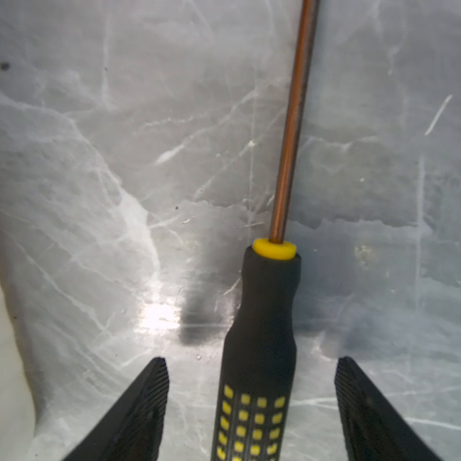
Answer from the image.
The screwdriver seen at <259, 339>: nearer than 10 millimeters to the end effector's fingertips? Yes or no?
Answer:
No
